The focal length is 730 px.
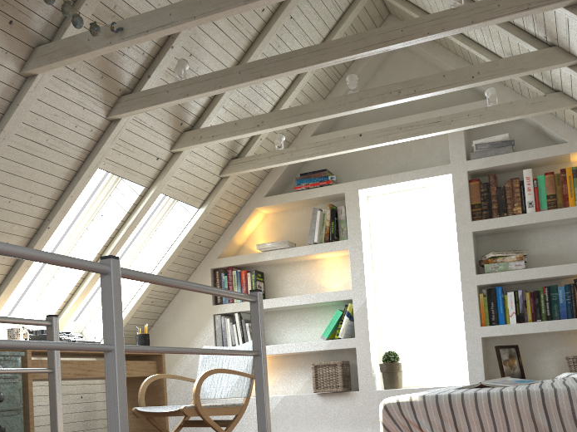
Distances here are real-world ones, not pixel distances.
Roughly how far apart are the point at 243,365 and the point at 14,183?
152 centimetres

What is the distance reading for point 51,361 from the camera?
251cm

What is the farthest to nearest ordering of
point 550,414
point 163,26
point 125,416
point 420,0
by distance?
point 420,0
point 163,26
point 550,414
point 125,416

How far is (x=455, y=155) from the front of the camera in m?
4.75

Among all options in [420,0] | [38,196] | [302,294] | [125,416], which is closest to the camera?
[125,416]

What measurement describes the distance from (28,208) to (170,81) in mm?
967

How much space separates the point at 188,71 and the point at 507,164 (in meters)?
2.02

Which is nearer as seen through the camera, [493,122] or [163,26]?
[163,26]

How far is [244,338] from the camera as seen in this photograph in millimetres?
5064

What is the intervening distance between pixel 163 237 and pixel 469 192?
1977mm

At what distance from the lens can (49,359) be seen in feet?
8.23

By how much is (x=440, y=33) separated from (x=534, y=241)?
2.02 m

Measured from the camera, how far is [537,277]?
442 cm

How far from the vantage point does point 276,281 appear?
5260 mm

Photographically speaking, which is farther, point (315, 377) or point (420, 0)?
point (315, 377)

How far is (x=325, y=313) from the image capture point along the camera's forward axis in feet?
16.6

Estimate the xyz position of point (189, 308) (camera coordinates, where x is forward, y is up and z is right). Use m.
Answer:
(5.25, -0.67, -0.72)

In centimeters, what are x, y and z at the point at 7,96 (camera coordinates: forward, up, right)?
(313, 50, -118)

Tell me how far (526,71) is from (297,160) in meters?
1.48

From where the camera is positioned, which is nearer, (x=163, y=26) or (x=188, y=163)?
(x=163, y=26)

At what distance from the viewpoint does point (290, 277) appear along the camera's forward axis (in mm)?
5224

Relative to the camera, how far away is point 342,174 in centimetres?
523

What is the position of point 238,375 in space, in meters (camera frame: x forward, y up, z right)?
(3.96, -0.88, -0.28)
